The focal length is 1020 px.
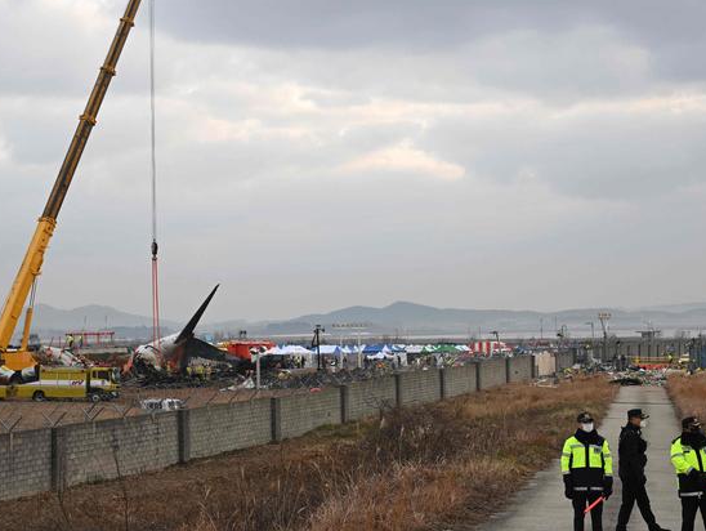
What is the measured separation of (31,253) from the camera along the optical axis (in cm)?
5349

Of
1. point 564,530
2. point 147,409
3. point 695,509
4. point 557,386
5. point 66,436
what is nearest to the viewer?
point 695,509

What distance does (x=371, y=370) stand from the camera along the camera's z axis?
75.0m

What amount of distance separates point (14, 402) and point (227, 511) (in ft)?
132

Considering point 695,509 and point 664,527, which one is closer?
point 695,509

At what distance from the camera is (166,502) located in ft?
69.2

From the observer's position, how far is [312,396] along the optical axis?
35.9 meters

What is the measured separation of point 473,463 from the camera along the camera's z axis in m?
20.5

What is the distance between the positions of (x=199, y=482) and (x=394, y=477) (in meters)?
6.98

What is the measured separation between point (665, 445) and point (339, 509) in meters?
17.8

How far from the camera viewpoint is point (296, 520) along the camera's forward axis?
14241mm

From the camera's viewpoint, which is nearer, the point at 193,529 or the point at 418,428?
the point at 193,529

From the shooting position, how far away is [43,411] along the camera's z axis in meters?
46.8

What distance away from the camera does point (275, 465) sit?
83.0 feet

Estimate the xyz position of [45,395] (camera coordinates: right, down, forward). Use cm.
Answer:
(-1620, 683, 5409)

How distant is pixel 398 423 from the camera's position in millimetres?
24121

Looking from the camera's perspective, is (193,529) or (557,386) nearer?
(193,529)

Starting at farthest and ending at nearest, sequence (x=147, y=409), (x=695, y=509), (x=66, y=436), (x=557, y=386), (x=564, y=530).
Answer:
(x=557, y=386), (x=147, y=409), (x=66, y=436), (x=564, y=530), (x=695, y=509)

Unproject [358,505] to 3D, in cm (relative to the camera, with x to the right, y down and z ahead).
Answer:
(8, 345, 1471)

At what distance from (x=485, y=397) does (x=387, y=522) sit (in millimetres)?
39841

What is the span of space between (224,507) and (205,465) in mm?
11217

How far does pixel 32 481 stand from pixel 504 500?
10158 mm

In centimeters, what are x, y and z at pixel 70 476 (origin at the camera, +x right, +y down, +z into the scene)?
(-633, 471, 2294)
